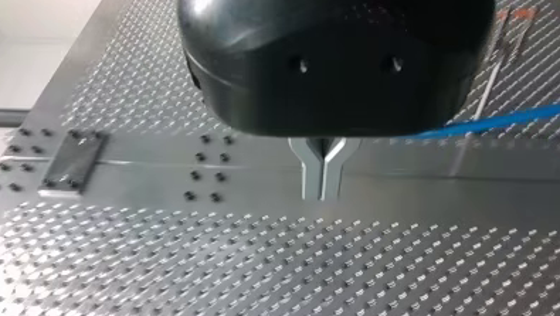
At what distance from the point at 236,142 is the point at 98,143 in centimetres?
17.4

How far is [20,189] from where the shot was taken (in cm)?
51.6

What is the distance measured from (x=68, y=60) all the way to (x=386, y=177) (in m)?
0.514

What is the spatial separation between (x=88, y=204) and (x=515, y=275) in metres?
0.460

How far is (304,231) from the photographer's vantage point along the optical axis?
0.456 m

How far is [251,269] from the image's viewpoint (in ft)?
1.411

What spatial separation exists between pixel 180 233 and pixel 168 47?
347 mm

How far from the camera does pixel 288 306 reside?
1.324 feet

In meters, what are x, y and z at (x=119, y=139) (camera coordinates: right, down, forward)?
(-0.206, -0.024, 0.561)

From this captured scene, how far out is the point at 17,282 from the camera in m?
0.437

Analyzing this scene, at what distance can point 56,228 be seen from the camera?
0.479 metres

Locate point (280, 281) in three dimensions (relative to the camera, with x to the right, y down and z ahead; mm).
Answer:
(0, 122, 421)

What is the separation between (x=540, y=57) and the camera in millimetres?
624

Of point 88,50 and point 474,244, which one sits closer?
point 474,244

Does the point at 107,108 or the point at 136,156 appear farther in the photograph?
the point at 107,108

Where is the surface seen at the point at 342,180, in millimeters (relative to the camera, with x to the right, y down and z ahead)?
(73, 26, 498)

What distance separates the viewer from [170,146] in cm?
54.9

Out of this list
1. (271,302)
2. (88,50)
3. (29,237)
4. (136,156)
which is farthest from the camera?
(88,50)

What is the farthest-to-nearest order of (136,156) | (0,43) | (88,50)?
(0,43), (88,50), (136,156)

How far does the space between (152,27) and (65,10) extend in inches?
52.30

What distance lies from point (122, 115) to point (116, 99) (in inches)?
1.38

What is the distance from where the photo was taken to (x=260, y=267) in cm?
43.3
